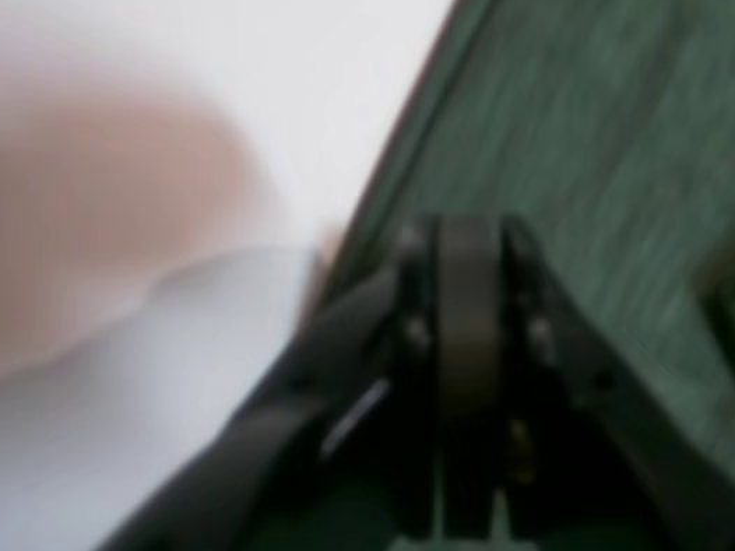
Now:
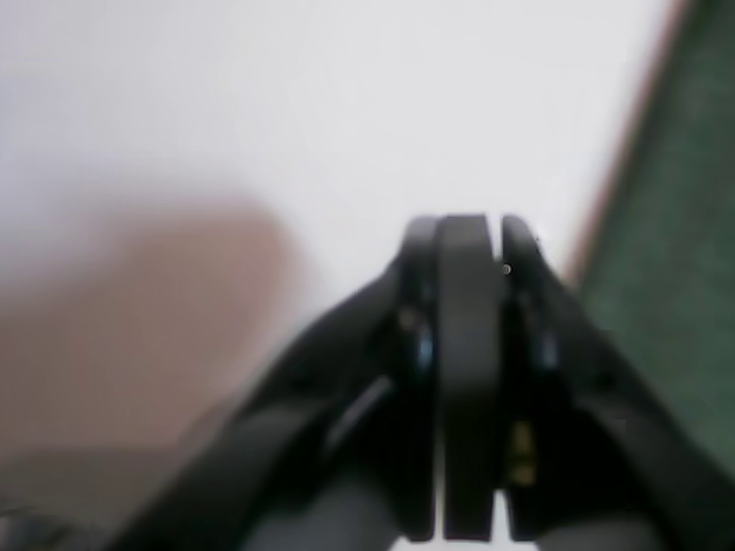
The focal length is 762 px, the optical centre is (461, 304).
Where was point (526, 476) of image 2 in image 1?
on the gripper
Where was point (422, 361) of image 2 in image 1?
on the gripper
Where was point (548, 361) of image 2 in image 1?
on the gripper
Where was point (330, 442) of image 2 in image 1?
on the gripper
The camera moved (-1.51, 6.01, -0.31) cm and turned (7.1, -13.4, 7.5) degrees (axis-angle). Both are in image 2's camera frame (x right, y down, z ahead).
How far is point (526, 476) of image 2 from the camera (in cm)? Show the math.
Same point in image 1: it moves with the camera, so can't triangulate
Depth ≈ 9.8 cm
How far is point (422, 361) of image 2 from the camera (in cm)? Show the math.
Same point in image 1: it moves with the camera, so can't triangulate
Depth ≈ 9.5 cm
